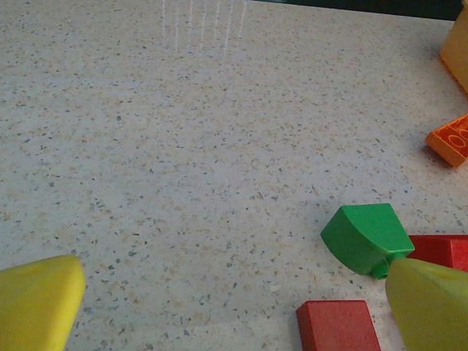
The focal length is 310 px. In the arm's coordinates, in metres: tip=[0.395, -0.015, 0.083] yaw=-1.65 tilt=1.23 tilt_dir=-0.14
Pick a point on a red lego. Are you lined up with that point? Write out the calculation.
Red lego: pixel (330, 325)
Spot straight below the gripper: (210, 336)
Offset right in the image ≈ 0.054 m
Offset up in the image ≈ 0.003 m
Image right, in the arm's axes = (cos(yaw), sin(yaw)) = (cos(-1.65), sin(-1.65)) = (-0.079, -0.997)
Image up, in the arm's axes = (-sin(yaw), cos(yaw)) = (0.997, -0.079)
Move = offset right × image right + offset up × image up = 0.054 × (-0.079, -0.997) + 0.003 × (0.997, -0.079) = (-0.001, -0.054) m
Target = tip + move = (0.395, -0.015) + (-0.001, -0.054) = (0.394, -0.069) m
Length of the move = √((-0.001)² + (-0.054)²) = 0.054 m
Lined up (within 0.02 m)? 0.054 ≥ 0.02, so no
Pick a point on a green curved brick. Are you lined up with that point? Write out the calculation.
Green curved brick: pixel (364, 235)
Spot straight below the gripper: (210, 336)
Offset right in the image ≈ 0.074 m
Offset up in the image ≈ 0.042 m
Image right, in the arm's axes = (cos(yaw), sin(yaw)) = (cos(-1.65), sin(-1.65)) = (-0.079, -0.997)
Image up, in the arm's axes = (-sin(yaw), cos(yaw)) = (0.997, -0.079)
Move = offset right × image right + offset up × image up = 0.074 × (-0.079, -0.997) + 0.042 × (0.997, -0.079) = (0.036, -0.077) m
Target = tip + move = (0.395, -0.015) + (0.036, -0.077) = (0.431, -0.092) m
Length of the move = √(0.036² + (-0.077)²) = 0.085 m
Lined up (within 0.02 m)? 0.085 ≥ 0.02, so no
